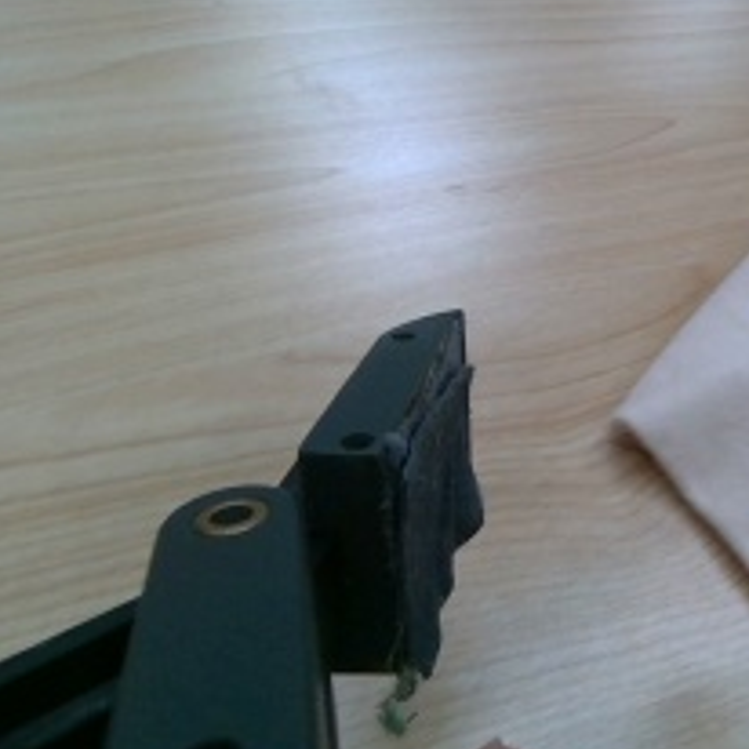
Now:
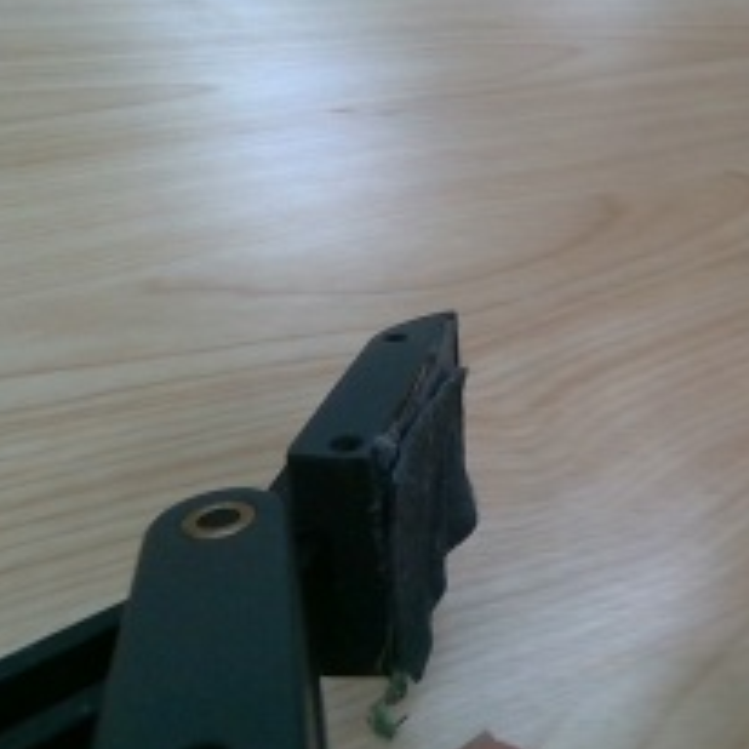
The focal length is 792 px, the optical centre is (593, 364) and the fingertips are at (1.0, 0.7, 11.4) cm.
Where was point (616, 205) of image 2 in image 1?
[707, 275]
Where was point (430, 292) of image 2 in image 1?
[530, 362]
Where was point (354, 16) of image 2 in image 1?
[469, 96]
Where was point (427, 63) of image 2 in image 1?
[533, 139]
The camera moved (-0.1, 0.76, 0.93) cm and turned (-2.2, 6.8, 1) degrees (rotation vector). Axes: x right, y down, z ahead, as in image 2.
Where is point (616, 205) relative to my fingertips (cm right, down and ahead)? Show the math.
Match in image 1: (707, 275)
Lens distortion: small
Without the rotation = (707, 275) rotated by (2.2, -6.8, -1) degrees = (611, 244)
Disparity in y = 244 - 205 = 39 px
Pixels from centre = 244 - 364 = -120 px
Depth = (focal length * move down - pixels from centre * move ahead) / disparity = (792 * 0.76 - (-120) * 0.93) / 39 = (601.92 - (-111.6)) / 39 = 713.52 / 39 = 18.3 cm
Right of the camera = (x - centre x) * depth / focal length = (616 - 593) * 18.3 / 792 = 0.5 cm
Down from the camera = (y - centre y) * depth / focal length = (205 - 364) * 18.3 / 792 = -3.7 cm
From the fingertips = (right, down, depth) - fingertips = (0.5, -3.7, 18.3) - (1.0, 0.7, 11.4) = (-0.5, -4.4, 6.9) cm
Is that point where the fingertips would close? no
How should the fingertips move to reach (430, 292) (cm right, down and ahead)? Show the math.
Match in image 1: (530, 362)
Lens distortion: small
Without the rotation = (530, 362) rotated by (2.2, -6.8, -1) degrees = (434, 333)
Disparity in y = 333 - 292 = 41 px
Pixels from centre = 333 - 364 = -31 px
Depth = (focal length * move down - pixels from centre * move ahead) / disparity = (792 * 0.76 - (-31) * 0.93) / 41 = (601.92 - (-28.83)) / 41 = 630.75 / 41 = 15.4 cm
Right of the camera = (x - centre x) * depth / focal length = (430 - 593) * 15.4 / 792 = -3.2 cm
Down from the camera = (y - centre y) * depth / focal length = (292 - 364) * 15.4 / 792 = -1.4 cm
From the fingertips = (right, down, depth) - fingertips = (-3.2, -1.4, 15.4) - (1.0, 0.7, 11.4) = (-4.2, -2.1, 4.0) cm
Is that point where the fingertips would close? no
